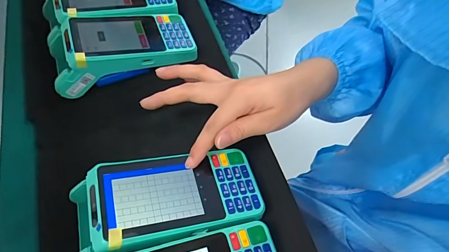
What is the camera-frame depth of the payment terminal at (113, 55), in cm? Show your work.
Opposite edges: (55, 86), (195, 42)
True span parallel to the image plane ≈ 18.0 cm
Span in the image = √((195 - 55)² + (86 - 42)²) = 147 px
Focal length ≈ 320 px
Distance = focal length × true span / span in the image = 320 × 18.0 / 147 = 39.2 cm
